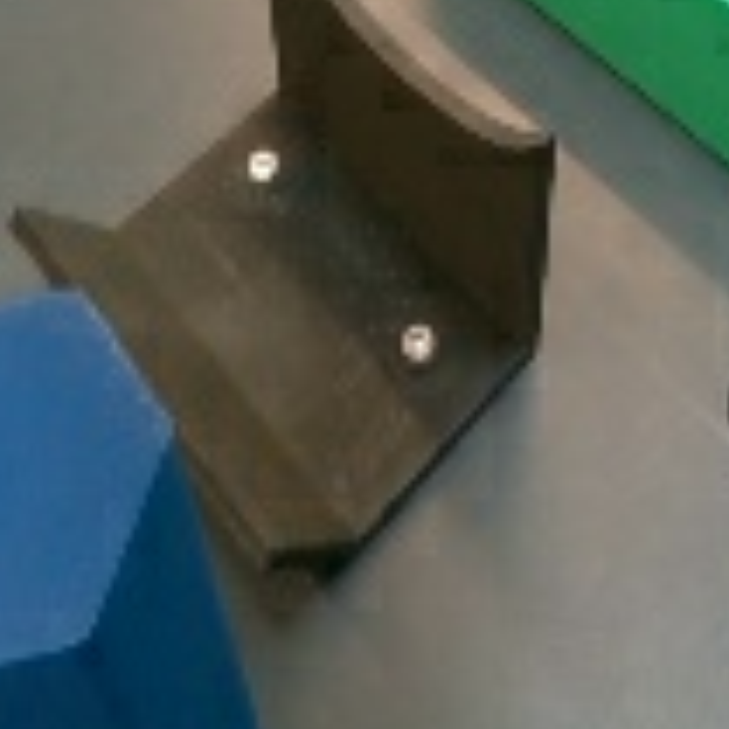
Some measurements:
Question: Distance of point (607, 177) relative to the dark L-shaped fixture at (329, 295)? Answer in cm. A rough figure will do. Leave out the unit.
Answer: 10

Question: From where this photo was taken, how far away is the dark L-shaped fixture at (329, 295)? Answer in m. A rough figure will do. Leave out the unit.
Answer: 0.35

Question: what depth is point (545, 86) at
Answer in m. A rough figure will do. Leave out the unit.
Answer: 0.39

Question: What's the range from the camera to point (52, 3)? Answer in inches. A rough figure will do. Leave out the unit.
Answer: 17

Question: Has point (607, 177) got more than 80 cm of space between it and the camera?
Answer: nope

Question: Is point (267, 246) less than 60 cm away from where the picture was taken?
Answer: yep

